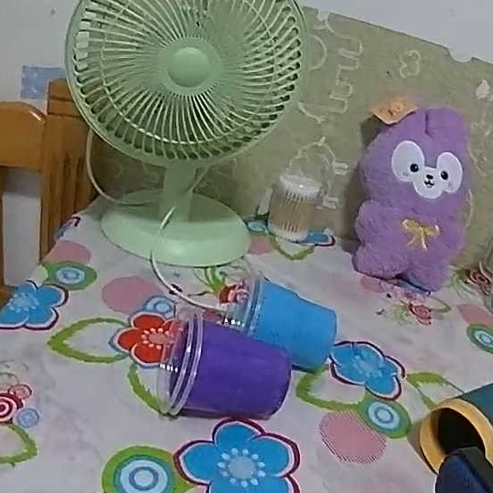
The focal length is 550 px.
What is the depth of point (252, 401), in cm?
36.6
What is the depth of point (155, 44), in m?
0.430
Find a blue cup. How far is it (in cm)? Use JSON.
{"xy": [284, 319], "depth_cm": 41.6}
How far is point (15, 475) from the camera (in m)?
0.309
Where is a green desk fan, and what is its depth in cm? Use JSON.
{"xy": [188, 102], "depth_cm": 45.3}
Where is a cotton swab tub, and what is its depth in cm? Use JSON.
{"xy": [294, 204], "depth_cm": 65.8}
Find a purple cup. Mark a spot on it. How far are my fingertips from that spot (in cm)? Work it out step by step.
Where the fingertips would meet: pixel (204, 428), depth ≈ 13.1 cm
Purple cup: pixel (222, 372), depth ≈ 35.1 cm
Forward = object depth − fingertip depth = 35.1 − 13.1 = 22.0 cm
Right of the fingertips ≈ 1.1 cm
Down from the fingertips ≈ 2.1 cm
Distance = √(forward² + right² + down²) = √(22.0² + 1.1² + 2.1²) = 22.1 cm
